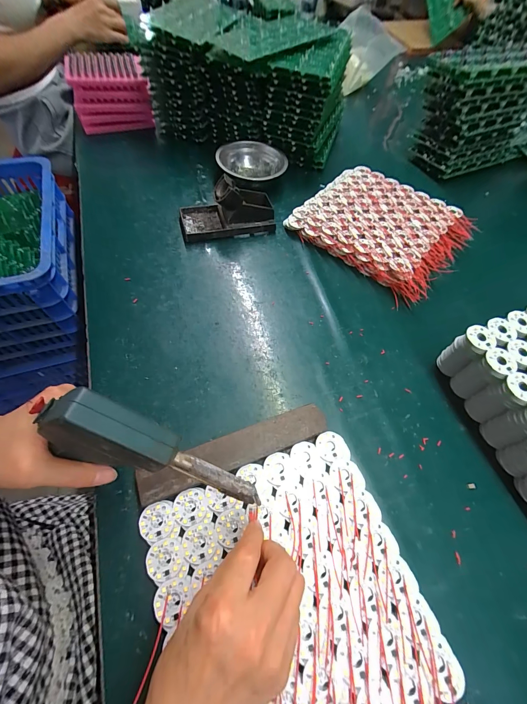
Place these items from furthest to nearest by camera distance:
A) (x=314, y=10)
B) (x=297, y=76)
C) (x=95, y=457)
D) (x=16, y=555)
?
(x=314, y=10)
(x=297, y=76)
(x=16, y=555)
(x=95, y=457)

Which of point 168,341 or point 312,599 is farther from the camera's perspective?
point 168,341

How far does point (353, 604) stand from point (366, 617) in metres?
0.013

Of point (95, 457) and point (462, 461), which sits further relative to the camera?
point (462, 461)

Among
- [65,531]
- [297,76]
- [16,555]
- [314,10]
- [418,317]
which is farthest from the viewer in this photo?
[314,10]

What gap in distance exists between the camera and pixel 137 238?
45.1cm

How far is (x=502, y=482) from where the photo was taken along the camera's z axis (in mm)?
327

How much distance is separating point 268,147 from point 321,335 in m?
0.405

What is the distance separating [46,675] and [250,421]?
0.266 metres

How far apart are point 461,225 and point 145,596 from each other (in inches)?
25.41

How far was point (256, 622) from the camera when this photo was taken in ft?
0.614

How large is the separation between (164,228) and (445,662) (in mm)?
592

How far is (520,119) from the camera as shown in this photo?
1.935 feet

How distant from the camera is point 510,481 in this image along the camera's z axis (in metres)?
0.324

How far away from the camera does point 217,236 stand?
0.467m

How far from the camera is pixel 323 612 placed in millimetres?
249

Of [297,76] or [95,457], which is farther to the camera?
[297,76]

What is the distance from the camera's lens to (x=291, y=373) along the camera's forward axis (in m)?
0.371

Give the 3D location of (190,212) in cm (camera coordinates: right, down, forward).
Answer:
(-12.1, -23.0, 48.3)

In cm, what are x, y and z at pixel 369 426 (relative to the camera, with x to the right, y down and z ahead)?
(12.6, 8.9, 34.8)

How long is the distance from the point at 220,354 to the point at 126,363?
11.4cm

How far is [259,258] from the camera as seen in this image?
0.460 metres

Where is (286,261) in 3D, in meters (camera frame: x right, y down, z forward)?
(0.036, -0.143, 0.465)
